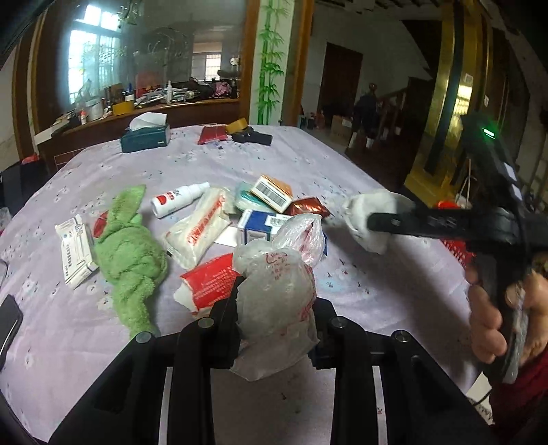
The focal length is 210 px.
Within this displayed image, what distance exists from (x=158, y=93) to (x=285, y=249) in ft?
3.473

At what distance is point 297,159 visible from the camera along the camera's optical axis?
1.553ft

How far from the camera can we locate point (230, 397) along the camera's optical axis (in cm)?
11.5

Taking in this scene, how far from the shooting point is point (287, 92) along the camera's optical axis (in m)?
0.919

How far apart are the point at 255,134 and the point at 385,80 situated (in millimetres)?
5080

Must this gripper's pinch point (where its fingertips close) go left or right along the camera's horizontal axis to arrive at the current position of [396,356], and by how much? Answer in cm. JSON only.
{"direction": "right", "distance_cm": 4.4}

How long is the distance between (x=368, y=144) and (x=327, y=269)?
3.279 metres

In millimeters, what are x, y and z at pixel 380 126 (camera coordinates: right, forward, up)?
(1630, 2628, 1529)

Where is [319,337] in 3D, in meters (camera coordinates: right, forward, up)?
(0.019, 0.076, -0.045)

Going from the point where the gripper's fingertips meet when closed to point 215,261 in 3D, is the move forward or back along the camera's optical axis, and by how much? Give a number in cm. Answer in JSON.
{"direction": "forward", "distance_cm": 4.9}

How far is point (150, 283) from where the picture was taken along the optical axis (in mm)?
157

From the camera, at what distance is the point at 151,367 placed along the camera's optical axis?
2.05 inches

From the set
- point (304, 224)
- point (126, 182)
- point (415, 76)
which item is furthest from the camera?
point (415, 76)

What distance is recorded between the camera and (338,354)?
0.216 feet

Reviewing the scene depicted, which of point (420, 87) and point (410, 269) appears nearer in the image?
point (410, 269)

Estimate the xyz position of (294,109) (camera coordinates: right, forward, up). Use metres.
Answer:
(0.108, 0.914, 0.582)

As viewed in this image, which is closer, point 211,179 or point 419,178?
point 211,179

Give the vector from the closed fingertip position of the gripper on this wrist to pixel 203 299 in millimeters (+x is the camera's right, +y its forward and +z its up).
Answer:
(-58, 34, -26)

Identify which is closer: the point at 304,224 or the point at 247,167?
the point at 304,224

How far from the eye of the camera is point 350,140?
309.0cm

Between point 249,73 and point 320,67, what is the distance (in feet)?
13.312

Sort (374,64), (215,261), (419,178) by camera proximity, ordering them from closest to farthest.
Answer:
1. (215,261)
2. (419,178)
3. (374,64)

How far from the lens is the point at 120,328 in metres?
0.141

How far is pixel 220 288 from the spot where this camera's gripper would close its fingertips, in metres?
0.062

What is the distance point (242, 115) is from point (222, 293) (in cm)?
91.7

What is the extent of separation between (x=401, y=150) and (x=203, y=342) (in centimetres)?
312.2

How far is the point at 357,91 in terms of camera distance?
3920 mm
